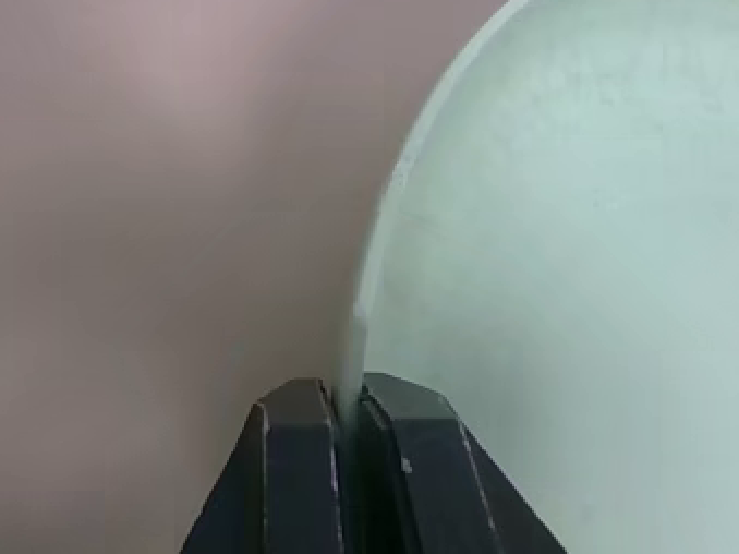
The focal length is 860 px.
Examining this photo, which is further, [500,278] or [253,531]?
[500,278]

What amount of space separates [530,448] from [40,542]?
0.072m

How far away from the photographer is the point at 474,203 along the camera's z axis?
0.134m

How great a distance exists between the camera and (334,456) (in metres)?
0.077

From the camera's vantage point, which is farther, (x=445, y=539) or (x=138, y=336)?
(x=138, y=336)

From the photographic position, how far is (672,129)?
162 mm

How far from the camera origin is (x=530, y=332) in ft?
0.445

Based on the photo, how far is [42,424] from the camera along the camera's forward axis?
11.8cm

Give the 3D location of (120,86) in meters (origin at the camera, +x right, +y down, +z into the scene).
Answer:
(-0.041, -0.032, 0.139)

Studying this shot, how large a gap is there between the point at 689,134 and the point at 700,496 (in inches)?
2.50

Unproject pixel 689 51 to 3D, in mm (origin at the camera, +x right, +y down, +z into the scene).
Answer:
(55, -39, 162)

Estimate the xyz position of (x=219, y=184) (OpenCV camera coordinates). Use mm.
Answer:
(-26, -16, 144)

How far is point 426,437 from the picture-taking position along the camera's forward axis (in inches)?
3.15

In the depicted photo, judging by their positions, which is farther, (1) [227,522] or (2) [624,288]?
(2) [624,288]

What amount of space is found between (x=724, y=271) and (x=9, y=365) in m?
0.125

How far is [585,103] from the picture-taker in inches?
5.87

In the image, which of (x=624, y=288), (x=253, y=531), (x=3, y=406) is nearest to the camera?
(x=253, y=531)

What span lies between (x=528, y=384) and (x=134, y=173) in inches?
2.76

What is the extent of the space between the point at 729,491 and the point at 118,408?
10.1 centimetres

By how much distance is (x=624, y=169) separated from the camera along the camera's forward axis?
6.10 inches

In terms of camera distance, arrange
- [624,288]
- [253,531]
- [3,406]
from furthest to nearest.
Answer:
1. [624,288]
2. [3,406]
3. [253,531]

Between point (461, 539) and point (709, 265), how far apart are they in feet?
0.359

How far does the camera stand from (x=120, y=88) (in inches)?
5.47
